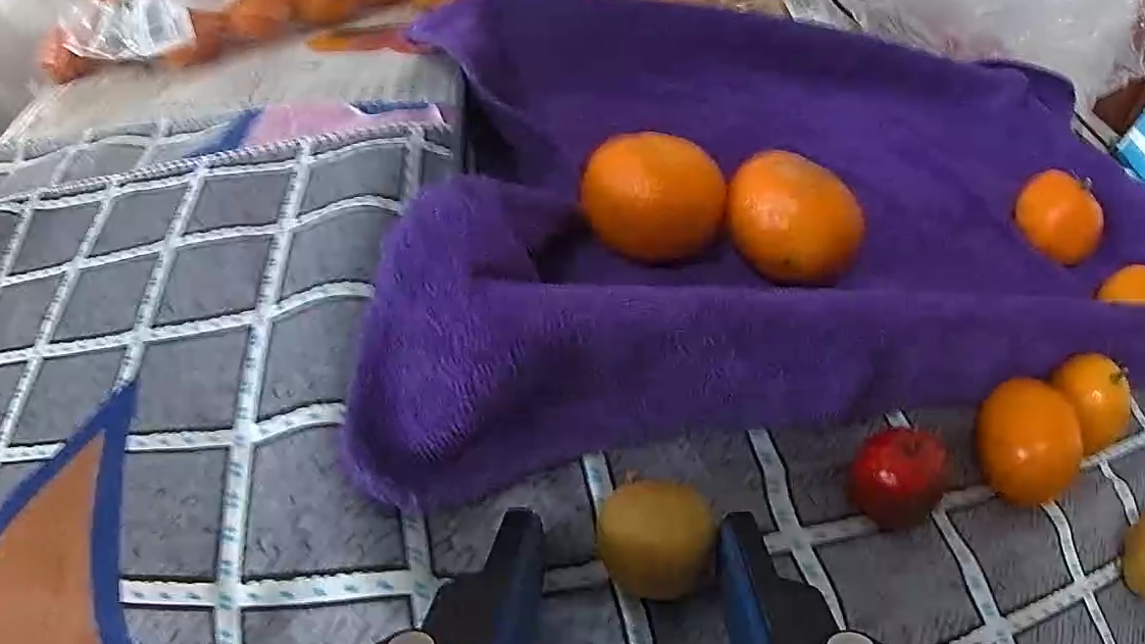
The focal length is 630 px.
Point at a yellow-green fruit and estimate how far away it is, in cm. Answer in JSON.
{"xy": [658, 535], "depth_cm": 10.9}
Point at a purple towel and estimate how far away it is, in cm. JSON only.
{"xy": [516, 350], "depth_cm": 11.4}
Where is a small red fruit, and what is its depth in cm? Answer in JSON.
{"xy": [902, 471], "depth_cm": 13.1}
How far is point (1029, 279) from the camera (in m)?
0.21
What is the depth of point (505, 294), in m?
0.11
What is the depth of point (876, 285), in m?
0.19
